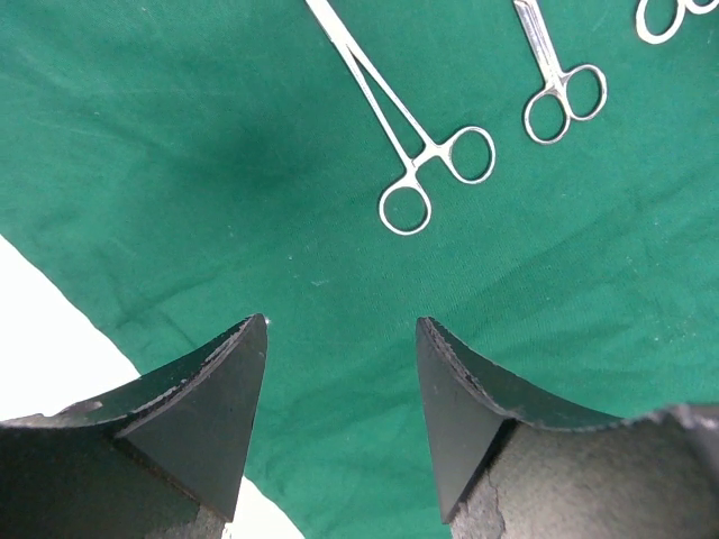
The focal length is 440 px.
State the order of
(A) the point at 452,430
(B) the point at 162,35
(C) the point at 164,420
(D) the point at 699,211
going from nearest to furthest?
(C) the point at 164,420
(A) the point at 452,430
(B) the point at 162,35
(D) the point at 699,211

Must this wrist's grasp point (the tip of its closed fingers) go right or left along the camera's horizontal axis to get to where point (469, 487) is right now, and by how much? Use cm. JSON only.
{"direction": "right", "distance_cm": 2.5}

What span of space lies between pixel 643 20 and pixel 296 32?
0.585ft

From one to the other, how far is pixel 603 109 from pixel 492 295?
120mm

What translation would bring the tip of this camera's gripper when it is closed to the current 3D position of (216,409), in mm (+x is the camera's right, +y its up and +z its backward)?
(-26, -13, 52)

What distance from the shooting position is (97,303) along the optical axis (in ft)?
0.737

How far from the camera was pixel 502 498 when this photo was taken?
0.211 ft

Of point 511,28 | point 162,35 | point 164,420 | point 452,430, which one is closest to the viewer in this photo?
point 164,420

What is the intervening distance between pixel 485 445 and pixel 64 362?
9.50 inches

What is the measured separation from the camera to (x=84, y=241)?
0.213 metres

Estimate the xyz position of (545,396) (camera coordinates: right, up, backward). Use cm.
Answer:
(3.4, -2.2, -8.0)

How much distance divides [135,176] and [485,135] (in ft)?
0.577

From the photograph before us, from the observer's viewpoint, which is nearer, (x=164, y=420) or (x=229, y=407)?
(x=164, y=420)

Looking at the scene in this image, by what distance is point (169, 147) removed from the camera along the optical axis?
0.204 m

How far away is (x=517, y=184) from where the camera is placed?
0.807ft

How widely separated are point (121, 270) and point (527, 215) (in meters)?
0.221

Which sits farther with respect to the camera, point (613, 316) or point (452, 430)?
point (613, 316)

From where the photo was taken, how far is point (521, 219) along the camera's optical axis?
0.834 ft

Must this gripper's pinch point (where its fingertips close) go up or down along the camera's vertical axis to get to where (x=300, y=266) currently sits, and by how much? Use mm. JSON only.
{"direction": "up", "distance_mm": 21}

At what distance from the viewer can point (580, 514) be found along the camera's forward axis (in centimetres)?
4.8

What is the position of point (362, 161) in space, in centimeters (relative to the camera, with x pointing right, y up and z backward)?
(0.3, 5.8, -22.4)

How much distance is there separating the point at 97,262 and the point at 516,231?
8.88 inches

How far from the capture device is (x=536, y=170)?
9.64 inches

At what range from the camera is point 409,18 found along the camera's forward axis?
0.203 meters

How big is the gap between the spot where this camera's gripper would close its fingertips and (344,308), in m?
0.103

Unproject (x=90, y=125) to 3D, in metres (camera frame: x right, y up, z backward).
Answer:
(-0.119, 0.066, -0.194)

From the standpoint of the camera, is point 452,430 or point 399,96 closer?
point 452,430
